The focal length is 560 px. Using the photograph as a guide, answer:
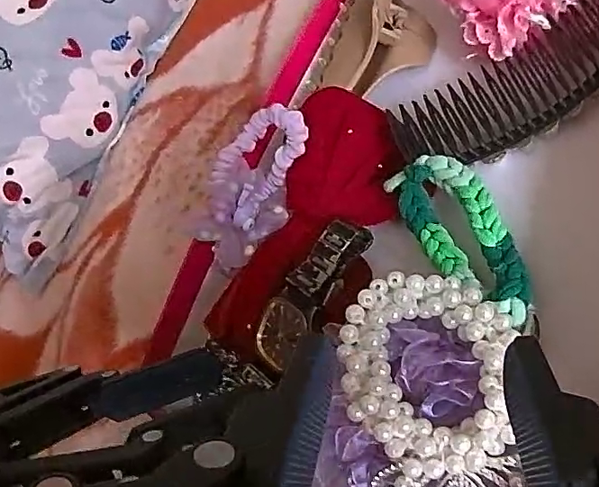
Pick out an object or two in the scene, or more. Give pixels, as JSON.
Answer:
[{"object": "pearl bracelet", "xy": [426, 382]}]

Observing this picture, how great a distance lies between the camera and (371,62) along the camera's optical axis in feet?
0.874

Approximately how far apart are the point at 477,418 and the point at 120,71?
0.457 meters

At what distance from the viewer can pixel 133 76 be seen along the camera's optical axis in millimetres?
505

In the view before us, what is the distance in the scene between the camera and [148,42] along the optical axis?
0.505 metres

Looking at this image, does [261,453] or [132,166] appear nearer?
[261,453]

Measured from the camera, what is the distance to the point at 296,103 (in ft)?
1.022

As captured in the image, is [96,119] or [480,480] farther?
[96,119]

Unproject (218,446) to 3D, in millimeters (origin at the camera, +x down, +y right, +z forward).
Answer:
(33, -14, 87)

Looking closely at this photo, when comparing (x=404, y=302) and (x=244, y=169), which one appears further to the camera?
(x=244, y=169)

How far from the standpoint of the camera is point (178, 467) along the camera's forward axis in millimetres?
82

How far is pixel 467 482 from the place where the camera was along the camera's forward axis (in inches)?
5.80

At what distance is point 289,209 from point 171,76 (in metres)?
0.291

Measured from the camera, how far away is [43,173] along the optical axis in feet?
1.508

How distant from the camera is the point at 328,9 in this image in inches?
12.57

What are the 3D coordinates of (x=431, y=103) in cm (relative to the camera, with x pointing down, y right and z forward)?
(-6.2, 5.8, 23.5)

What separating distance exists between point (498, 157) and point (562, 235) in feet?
0.152

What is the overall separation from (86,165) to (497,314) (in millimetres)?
433
